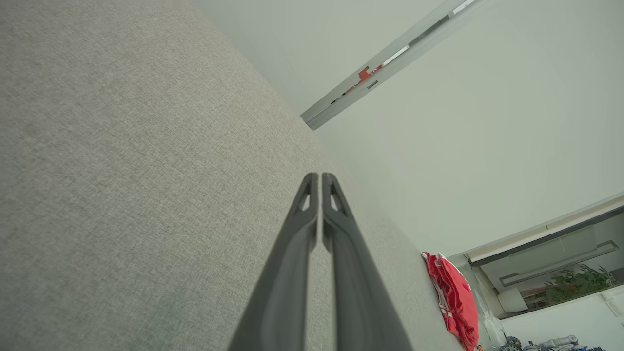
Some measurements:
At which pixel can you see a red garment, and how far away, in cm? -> 456,302, 52 centimetres
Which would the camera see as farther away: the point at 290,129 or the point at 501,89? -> The point at 501,89.
